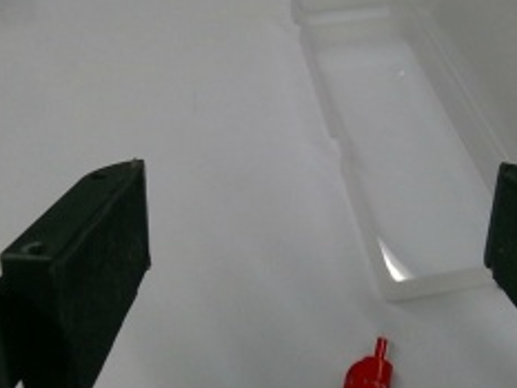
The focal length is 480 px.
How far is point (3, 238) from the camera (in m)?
0.228
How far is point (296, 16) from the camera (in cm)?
32.8
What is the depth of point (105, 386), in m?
0.184
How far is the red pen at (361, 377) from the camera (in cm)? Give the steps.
Physical size: about 1.5 cm
Edges: (347, 375), (389, 382)
Size in pixels = sqrt((389 - 347)^2 + (382 - 375)^2) = 43 px
Distance from the camera = focal length * physical size / size in pixels = 480 * 1.5 / 43 = 16.7 cm
